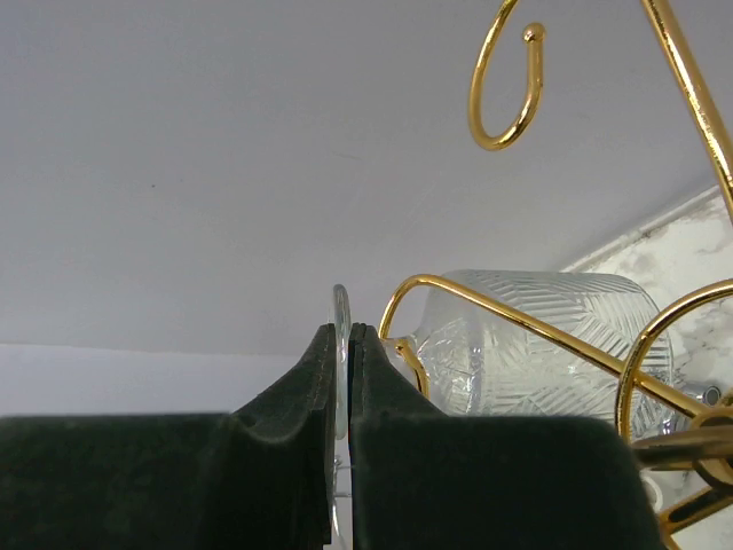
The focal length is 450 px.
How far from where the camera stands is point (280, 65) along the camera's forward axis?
1.009ft

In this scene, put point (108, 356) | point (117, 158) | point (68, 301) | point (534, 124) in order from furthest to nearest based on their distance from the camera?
point (108, 356) > point (68, 301) > point (117, 158) > point (534, 124)

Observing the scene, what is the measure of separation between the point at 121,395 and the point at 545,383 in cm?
89.2

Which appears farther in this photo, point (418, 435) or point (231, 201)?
point (231, 201)

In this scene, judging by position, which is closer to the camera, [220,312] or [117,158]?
[117,158]

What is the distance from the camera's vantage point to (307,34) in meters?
0.285

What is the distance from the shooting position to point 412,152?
15.43 inches

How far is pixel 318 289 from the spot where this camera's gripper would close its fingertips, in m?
0.512

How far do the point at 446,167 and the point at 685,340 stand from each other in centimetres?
27.8

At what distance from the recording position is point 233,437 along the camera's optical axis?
3.9 cm

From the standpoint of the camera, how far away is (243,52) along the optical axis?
298 millimetres

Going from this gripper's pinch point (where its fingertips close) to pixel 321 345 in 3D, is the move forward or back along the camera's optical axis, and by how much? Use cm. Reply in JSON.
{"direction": "back", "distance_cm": 2.5}

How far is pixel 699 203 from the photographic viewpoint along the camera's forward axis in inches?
16.53

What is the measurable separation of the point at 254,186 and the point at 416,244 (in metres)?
0.204

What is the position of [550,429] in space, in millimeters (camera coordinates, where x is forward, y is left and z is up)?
(32, -13, -11)

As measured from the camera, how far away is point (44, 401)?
2.668ft

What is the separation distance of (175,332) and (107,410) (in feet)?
0.687

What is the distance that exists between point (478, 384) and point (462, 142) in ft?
0.872

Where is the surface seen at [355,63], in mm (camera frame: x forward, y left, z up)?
(305, 10, 147)

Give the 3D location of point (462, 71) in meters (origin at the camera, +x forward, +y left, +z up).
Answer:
(0.312, -0.064, 0.144)

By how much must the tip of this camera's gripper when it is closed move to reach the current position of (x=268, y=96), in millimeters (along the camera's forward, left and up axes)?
(183, 70, 154)

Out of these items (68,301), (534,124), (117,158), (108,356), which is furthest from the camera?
(108,356)

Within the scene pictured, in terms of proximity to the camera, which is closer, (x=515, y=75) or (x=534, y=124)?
(x=515, y=75)

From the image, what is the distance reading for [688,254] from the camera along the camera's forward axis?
42.4cm

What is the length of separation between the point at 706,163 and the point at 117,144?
0.513 metres

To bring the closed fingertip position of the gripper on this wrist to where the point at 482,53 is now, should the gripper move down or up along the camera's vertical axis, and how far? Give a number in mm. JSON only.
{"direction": "up", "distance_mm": 169}

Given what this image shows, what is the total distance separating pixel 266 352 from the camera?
944 mm
